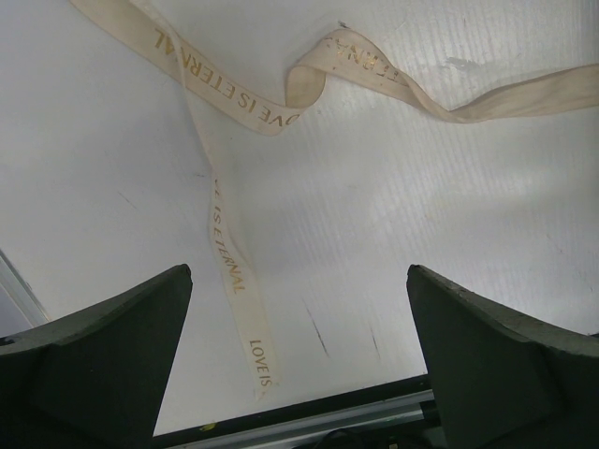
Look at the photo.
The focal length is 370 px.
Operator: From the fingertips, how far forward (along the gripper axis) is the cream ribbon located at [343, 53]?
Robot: 13.3cm
